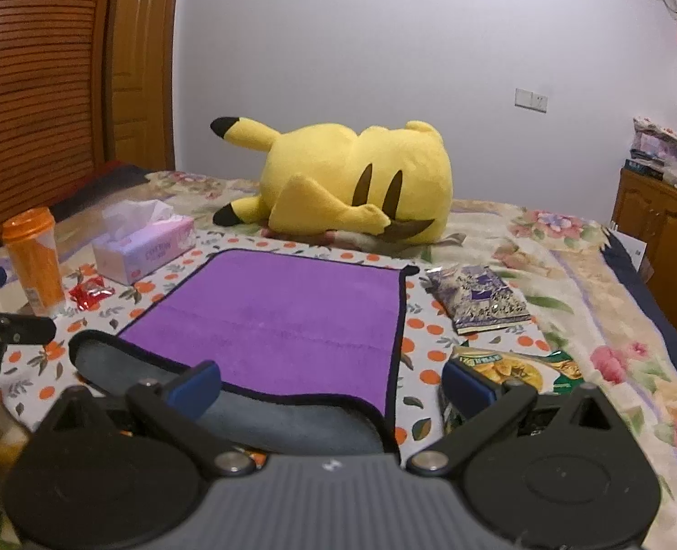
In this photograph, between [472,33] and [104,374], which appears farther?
[472,33]

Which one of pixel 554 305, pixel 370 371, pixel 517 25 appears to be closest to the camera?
pixel 370 371

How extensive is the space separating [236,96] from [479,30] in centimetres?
131.2

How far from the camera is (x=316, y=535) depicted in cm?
3.8

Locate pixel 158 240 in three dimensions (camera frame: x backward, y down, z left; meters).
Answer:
(-0.449, -0.053, 0.268)

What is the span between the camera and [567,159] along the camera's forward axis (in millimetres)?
1333

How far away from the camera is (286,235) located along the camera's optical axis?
0.64m

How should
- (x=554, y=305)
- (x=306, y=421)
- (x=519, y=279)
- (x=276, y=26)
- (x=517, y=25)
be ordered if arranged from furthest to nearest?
(x=276, y=26)
(x=517, y=25)
(x=519, y=279)
(x=554, y=305)
(x=306, y=421)

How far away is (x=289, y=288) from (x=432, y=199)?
1.021 feet

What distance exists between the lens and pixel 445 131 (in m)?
1.46

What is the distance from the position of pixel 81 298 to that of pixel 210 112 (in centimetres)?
168.5

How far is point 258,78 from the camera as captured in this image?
5.046ft

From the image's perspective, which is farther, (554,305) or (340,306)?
(554,305)

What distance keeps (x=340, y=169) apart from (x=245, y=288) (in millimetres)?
304

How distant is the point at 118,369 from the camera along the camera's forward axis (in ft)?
0.78

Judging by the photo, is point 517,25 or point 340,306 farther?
point 517,25

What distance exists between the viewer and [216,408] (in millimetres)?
233

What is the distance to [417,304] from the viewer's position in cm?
42.1

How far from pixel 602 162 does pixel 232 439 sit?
1.92m

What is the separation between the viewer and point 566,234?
74.4 cm

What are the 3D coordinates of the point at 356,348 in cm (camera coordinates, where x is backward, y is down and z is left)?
(-33.2, 7.3, -1.8)

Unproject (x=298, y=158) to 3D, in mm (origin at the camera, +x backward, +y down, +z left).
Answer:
(-601, -218, 73)

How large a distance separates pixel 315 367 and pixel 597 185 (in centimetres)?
180.5
